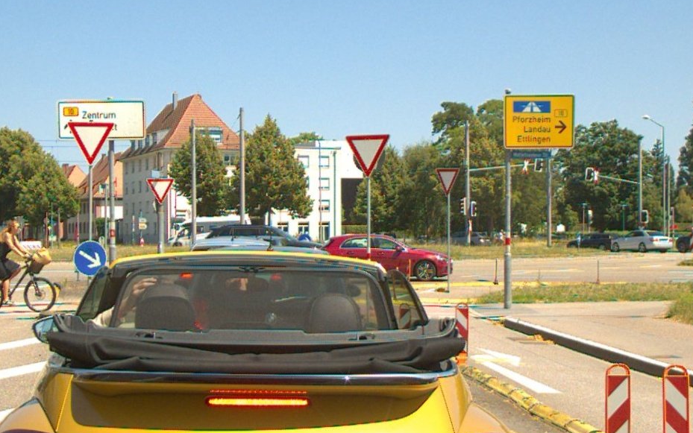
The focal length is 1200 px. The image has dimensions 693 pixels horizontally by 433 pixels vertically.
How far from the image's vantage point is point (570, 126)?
2618 centimetres

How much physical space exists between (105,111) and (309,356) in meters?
22.2

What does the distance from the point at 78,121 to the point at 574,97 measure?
10.6 meters

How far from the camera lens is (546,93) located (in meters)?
26.1

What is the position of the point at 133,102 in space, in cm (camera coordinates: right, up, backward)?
(-451, 231, -2526)

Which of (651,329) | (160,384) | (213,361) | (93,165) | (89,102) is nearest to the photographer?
(160,384)

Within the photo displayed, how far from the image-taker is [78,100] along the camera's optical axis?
25077 mm

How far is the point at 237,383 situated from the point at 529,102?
915 inches

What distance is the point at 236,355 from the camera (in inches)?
142

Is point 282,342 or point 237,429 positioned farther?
point 282,342

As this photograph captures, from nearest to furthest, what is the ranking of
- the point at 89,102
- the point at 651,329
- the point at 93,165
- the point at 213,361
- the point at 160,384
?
the point at 160,384 → the point at 213,361 → the point at 651,329 → the point at 93,165 → the point at 89,102

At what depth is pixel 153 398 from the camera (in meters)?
3.43

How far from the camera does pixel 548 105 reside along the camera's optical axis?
26156 mm

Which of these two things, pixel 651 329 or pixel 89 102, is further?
pixel 89 102

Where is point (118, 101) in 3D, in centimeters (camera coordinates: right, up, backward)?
(-483, 231, -2519)

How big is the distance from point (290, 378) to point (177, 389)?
13.4 inches

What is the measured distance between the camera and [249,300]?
15.1ft

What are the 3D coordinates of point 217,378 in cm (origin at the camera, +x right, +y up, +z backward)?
(-36, -43, -336)

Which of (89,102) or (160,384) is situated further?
(89,102)

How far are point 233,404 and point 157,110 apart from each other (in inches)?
874

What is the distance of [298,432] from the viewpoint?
11.1 feet

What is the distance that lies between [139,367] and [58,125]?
21794 millimetres

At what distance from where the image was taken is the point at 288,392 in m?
3.36
